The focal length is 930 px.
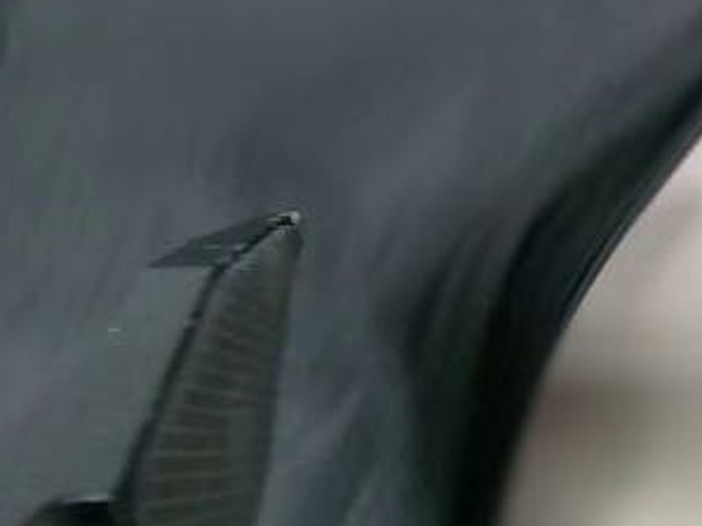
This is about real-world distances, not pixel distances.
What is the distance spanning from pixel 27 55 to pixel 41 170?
0.085 feet

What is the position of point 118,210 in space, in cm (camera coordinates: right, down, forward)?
(-4.0, -1.0, 16.7)

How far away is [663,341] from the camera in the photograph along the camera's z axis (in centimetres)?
13.4

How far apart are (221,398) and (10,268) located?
0.334ft

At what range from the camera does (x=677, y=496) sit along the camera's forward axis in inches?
5.07

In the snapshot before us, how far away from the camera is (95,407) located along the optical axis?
0.232 feet

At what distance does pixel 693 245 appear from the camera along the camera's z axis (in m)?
0.138

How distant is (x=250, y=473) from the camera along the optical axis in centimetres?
8.8

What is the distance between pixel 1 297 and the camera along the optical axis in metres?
0.168

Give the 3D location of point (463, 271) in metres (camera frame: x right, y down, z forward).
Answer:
(0.016, 0.001, 0.131)

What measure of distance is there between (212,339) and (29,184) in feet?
0.356

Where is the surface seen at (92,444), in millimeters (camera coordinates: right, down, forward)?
(-17, 12, 68)

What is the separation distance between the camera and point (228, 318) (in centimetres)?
8.3

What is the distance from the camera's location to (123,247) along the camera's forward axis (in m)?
0.163

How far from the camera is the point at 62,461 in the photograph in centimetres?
6.7

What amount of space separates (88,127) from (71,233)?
0.070ft
